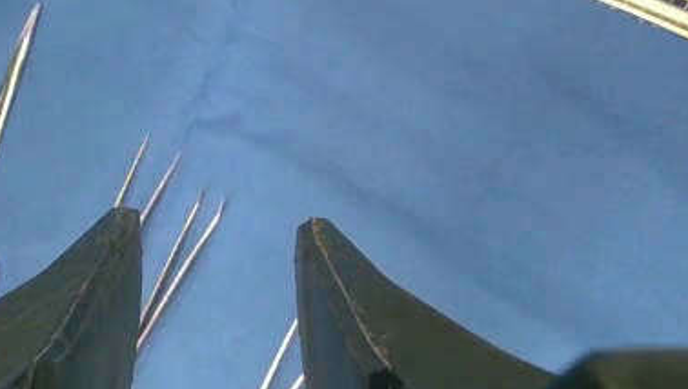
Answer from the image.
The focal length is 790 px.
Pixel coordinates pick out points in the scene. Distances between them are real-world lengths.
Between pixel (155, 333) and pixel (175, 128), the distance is 10 cm.
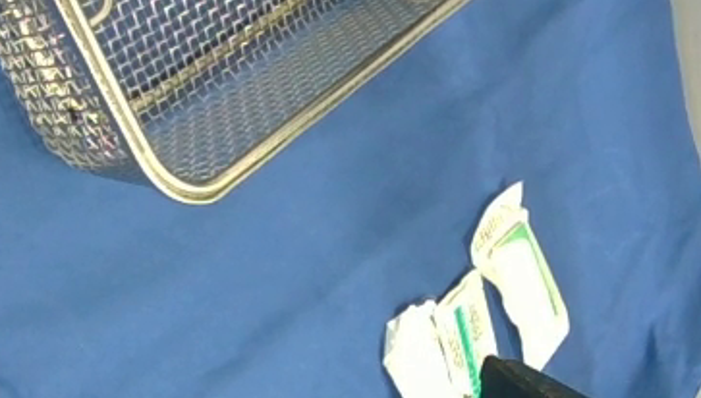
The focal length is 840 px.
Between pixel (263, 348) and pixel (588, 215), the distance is 32 cm.
